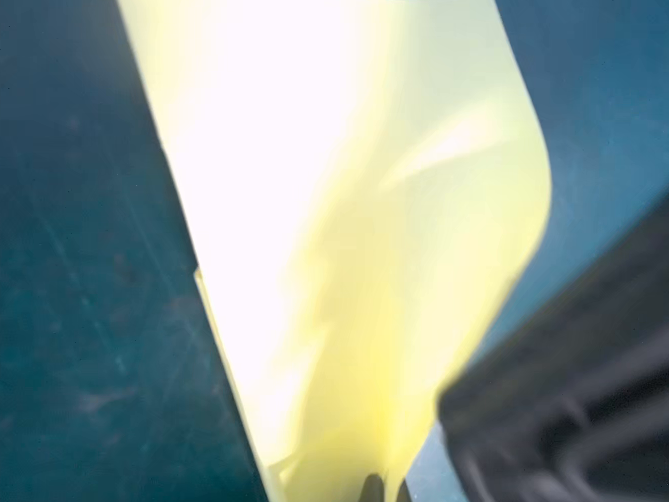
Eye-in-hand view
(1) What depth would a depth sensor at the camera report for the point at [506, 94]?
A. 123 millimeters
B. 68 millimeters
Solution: A
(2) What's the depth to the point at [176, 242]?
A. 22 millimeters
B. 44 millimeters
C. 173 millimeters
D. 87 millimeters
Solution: D
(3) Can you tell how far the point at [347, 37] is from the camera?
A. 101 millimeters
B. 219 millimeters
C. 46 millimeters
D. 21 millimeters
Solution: A
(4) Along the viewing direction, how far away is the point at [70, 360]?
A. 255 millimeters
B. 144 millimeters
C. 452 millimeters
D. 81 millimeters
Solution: D
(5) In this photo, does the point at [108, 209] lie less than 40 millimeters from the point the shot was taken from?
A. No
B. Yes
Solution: A
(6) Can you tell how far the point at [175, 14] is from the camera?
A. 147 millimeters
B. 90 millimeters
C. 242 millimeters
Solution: B
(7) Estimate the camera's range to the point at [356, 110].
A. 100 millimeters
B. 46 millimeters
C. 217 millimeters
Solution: A
